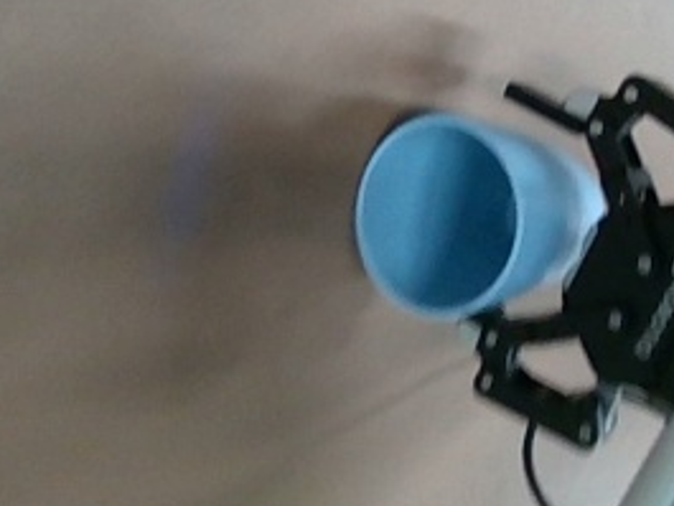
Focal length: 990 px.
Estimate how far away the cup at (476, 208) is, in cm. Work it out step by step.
Actual span ≈ 8.2 cm
Edges: (440, 319), (503, 128)
Span in the image = √((503 − 440)² + (319 − 128)²) = 201 px
Depth = focal length × actual span ÷ span in the image = 990 × 8.2 ÷ 201 = 40.4 cm
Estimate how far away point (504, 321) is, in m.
0.40
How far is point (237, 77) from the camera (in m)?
0.34
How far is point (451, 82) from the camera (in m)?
0.43
